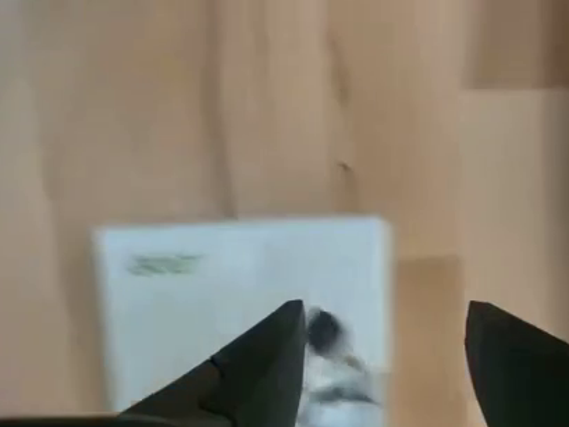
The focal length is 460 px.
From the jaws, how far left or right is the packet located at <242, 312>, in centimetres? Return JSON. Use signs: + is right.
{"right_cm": -4.6}
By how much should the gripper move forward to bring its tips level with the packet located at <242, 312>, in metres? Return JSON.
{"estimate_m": 0.037}
